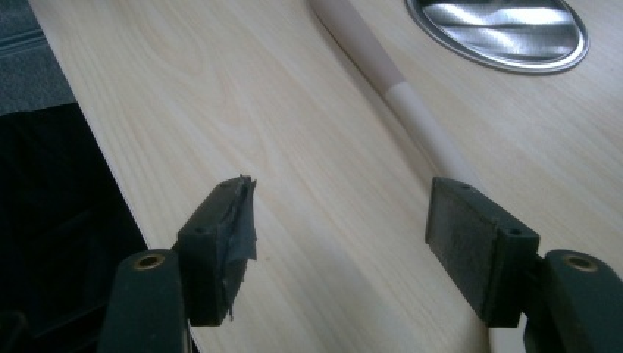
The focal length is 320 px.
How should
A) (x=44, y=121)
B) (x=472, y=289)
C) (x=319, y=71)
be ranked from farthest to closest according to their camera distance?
1. (x=44, y=121)
2. (x=319, y=71)
3. (x=472, y=289)

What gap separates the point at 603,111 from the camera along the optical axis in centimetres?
20.7

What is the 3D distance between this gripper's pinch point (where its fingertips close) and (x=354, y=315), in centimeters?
5.2

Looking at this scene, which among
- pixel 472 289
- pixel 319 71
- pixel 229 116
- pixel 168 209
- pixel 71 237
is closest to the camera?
pixel 472 289

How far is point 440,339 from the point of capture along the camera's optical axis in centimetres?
12.6

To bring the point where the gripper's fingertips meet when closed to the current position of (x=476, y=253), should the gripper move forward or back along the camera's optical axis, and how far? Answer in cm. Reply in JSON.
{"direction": "back", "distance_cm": 3.7}

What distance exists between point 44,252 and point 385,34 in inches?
11.14

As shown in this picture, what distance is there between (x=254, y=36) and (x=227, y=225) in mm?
169

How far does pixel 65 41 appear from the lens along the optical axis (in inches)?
7.36

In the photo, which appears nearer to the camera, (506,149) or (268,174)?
(268,174)

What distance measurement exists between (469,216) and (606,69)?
247 mm

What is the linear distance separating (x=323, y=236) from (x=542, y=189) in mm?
123

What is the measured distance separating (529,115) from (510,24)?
0.296 ft

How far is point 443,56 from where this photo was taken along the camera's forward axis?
21.7cm

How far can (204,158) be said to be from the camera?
15.7 centimetres

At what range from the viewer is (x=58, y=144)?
10.15 inches

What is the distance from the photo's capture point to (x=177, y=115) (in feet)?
0.551

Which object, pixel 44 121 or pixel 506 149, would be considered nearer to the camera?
pixel 506 149

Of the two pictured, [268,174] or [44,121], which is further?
[44,121]

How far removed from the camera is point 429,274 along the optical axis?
139mm

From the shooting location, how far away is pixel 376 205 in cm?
15.4

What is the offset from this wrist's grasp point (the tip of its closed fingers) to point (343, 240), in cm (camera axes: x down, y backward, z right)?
(2.2, -3.0, 0.6)

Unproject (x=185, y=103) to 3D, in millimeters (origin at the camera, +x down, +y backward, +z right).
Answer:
(-39, -172, -68)

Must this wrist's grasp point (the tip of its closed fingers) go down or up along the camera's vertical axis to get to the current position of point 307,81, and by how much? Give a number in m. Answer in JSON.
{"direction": "up", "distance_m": 0.063}

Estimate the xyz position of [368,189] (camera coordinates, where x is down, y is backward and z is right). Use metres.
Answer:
(0.006, -0.158, 0.028)

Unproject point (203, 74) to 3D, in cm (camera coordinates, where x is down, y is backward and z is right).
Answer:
(-5.9, -18.5, -6.2)

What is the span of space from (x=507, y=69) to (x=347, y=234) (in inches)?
6.61
